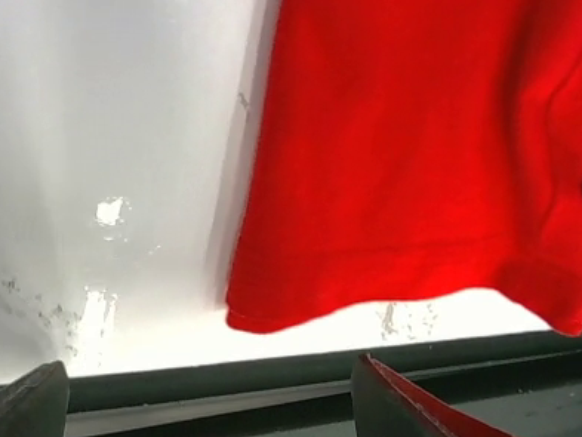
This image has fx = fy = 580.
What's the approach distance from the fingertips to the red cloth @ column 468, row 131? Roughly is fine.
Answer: The red cloth @ column 468, row 131 is 5 centimeters ahead.
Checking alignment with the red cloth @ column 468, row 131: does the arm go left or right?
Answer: Right, that's it.
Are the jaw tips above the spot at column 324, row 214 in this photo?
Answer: No.
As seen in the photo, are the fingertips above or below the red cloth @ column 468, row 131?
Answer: In the photo, the fingertips are below the red cloth @ column 468, row 131.
